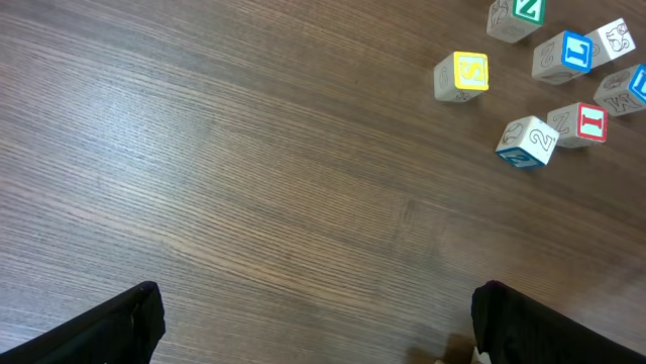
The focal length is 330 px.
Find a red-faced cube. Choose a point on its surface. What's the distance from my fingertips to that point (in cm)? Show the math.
Where the fingertips would meet: at (321, 299), depth ≈ 9.5 cm
Red-faced cube: at (579, 120), depth ≈ 27.0 cm
Forward = object depth - fingertip depth = 27.0 - 9.5 = 17.5 cm
Right of the fingertips ≈ 21.4 cm
Down from the fingertips ≈ -8.5 cm
Total distance = sqrt(forward^2 + right^2 + down^2) = sqrt(17.5^2 + 21.4^2 + (-8.5)^2) = 28.9 cm
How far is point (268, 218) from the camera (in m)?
0.245
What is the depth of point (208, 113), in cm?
24.3
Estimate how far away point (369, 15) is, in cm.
27.6
